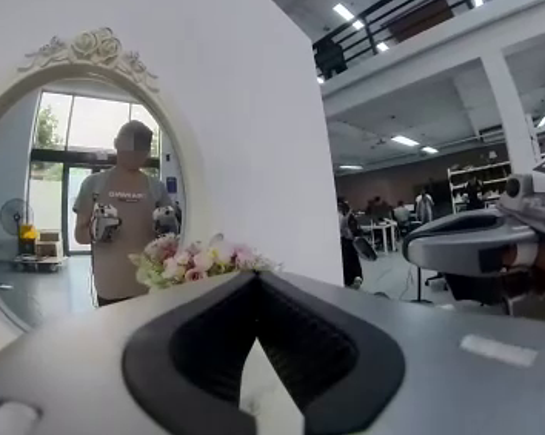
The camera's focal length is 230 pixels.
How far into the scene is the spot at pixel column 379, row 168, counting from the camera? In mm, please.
5396

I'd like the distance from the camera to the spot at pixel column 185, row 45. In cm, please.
48.7

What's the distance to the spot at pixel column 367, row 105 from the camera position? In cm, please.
267.8

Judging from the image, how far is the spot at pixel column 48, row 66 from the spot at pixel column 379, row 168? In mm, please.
6046

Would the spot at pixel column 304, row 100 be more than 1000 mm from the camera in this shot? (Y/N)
N

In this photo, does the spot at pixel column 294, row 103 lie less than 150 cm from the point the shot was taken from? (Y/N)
Y

